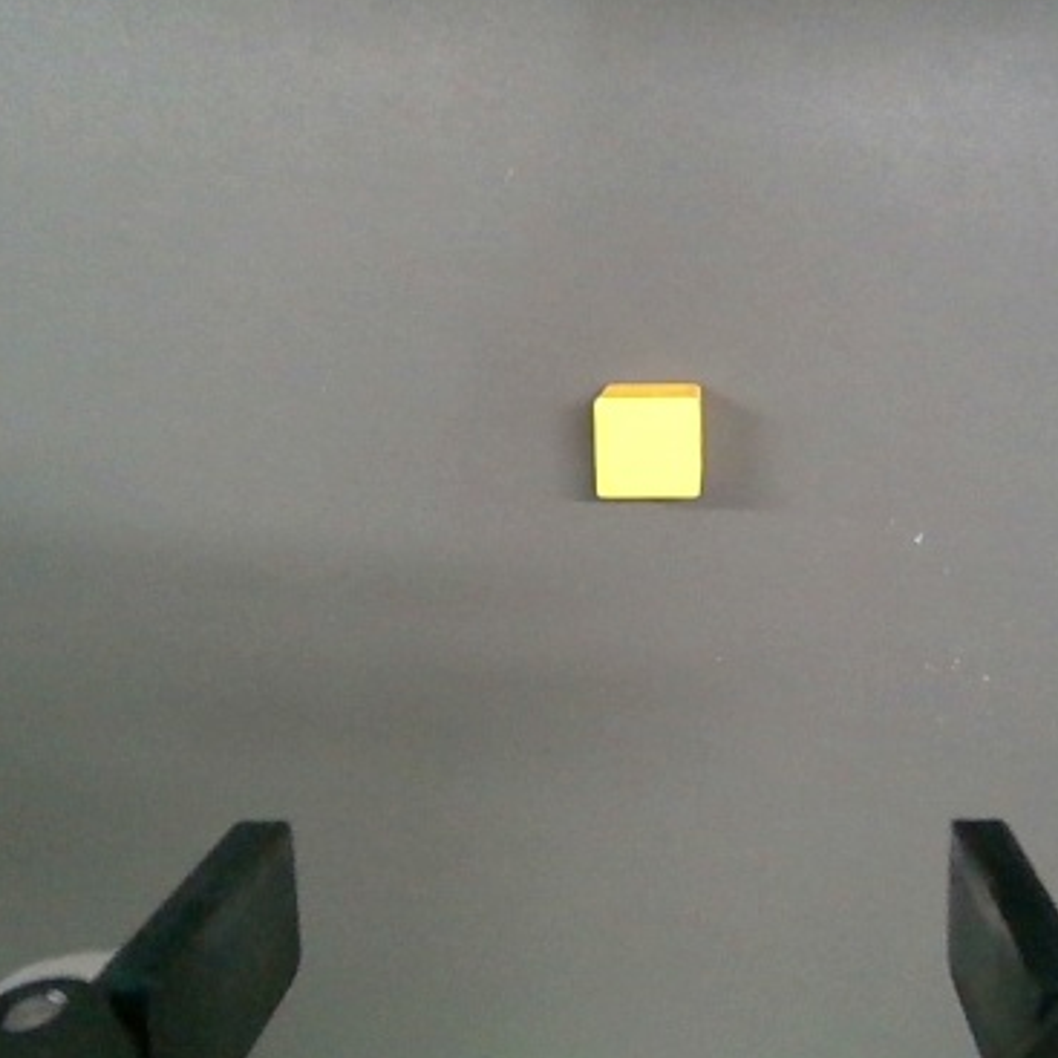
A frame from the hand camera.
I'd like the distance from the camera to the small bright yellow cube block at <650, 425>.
54.2 cm

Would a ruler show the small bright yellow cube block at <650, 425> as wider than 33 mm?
yep

